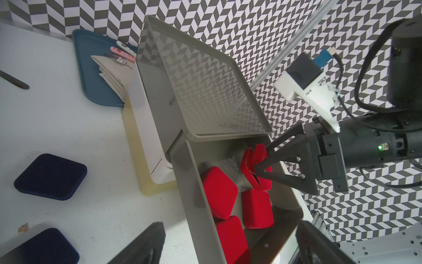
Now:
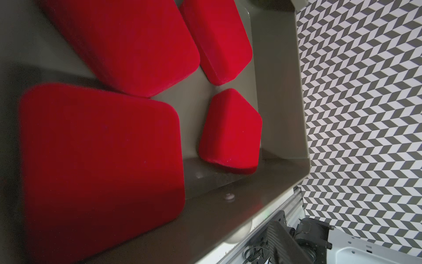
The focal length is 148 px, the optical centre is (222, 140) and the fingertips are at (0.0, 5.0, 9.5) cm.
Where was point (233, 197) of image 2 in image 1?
[267, 245]
